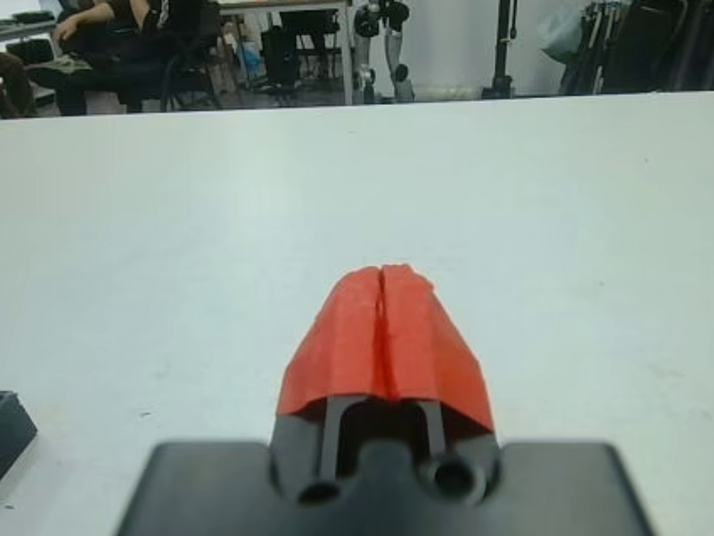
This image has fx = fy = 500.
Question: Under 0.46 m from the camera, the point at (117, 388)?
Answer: Yes.

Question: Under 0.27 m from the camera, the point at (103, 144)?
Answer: No.

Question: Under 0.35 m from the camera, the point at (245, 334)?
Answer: Yes.

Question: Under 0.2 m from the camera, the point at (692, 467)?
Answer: Yes.

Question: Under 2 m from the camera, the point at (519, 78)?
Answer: No.

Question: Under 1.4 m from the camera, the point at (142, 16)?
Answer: No.

